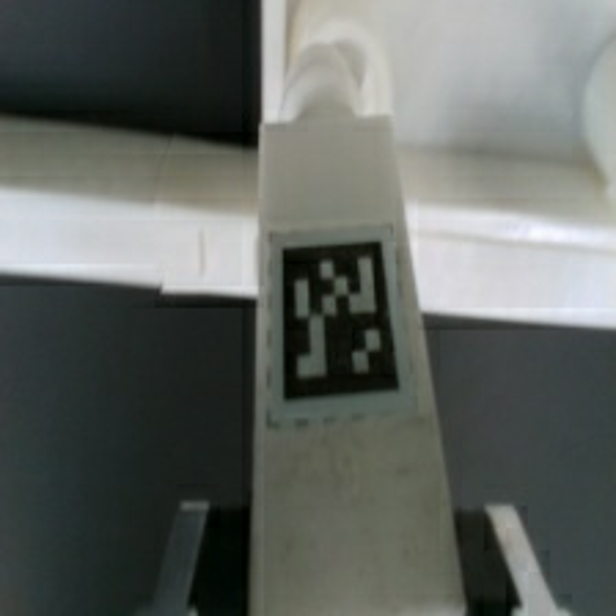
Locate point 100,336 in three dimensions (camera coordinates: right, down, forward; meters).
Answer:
(-0.102, 0.009, 0.211)

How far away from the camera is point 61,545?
0.876 feet

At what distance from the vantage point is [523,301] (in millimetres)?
171

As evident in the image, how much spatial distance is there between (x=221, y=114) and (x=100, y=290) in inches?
3.08

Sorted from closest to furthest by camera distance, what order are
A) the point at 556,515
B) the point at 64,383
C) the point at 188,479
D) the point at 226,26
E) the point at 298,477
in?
the point at 298,477 → the point at 226,26 → the point at 64,383 → the point at 188,479 → the point at 556,515

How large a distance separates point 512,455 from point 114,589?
25.5cm

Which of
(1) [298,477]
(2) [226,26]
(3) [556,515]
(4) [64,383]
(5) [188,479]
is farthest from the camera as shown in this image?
(3) [556,515]

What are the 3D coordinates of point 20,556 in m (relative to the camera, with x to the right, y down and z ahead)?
(-0.181, 0.089, 0.269)

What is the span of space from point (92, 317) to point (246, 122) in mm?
95

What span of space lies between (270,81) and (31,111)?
0.100m

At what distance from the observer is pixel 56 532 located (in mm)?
262

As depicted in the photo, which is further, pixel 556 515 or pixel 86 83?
pixel 556 515

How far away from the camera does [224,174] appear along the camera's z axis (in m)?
0.166

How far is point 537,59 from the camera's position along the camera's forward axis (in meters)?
0.165

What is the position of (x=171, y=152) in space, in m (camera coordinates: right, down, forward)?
(-0.055, -0.033, 0.169)

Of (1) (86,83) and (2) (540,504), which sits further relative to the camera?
(2) (540,504)

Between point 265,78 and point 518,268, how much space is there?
103 mm

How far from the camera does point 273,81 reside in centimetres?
13.8

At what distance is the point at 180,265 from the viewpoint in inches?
6.31

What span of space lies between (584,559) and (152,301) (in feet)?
0.961

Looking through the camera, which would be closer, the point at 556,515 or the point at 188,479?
the point at 188,479

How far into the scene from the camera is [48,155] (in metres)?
0.159

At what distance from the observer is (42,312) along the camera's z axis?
0.204 metres
